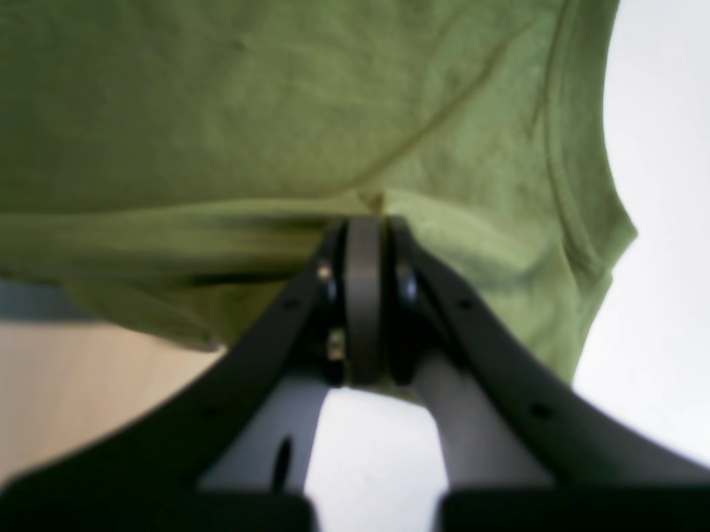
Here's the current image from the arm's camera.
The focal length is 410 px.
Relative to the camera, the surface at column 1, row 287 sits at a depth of 23.8 cm.
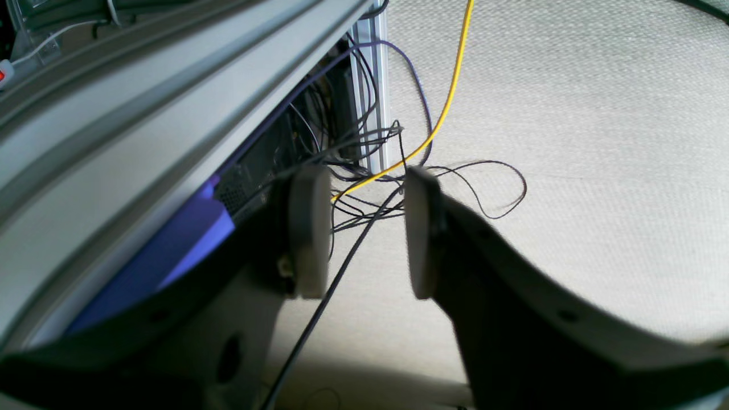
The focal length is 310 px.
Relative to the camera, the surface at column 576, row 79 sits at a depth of 44.8 cm.
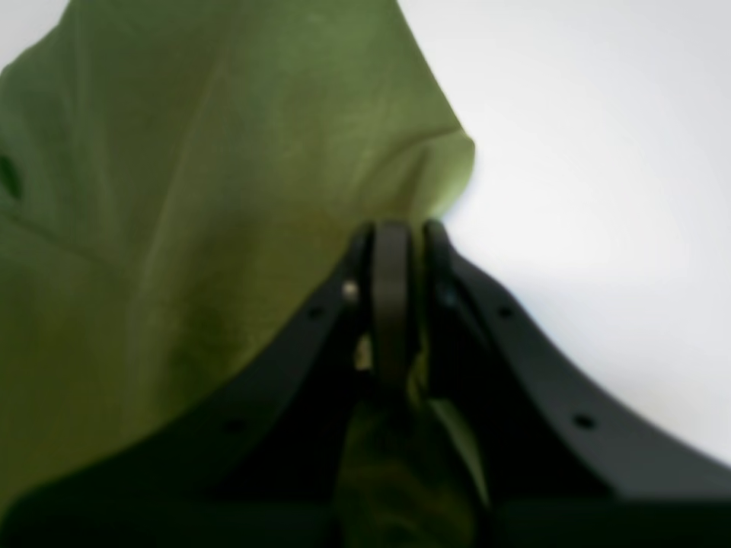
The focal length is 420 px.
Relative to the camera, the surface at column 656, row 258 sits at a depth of 11.1 cm.
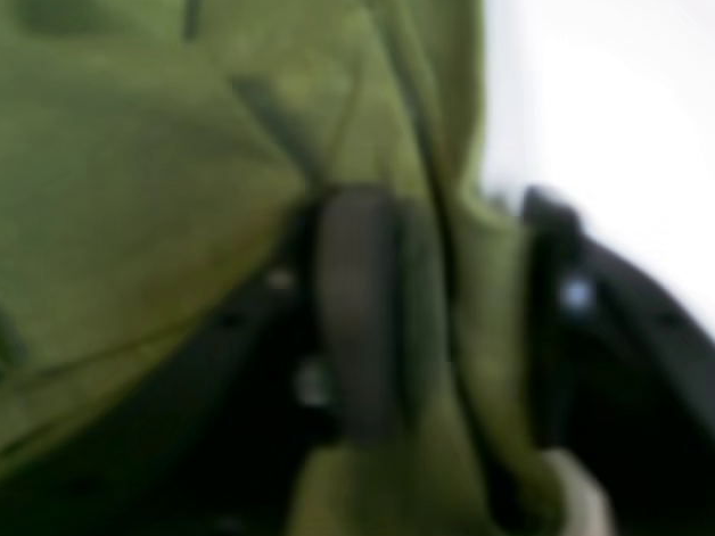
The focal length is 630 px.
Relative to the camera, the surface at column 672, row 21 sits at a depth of 9.6 cm.
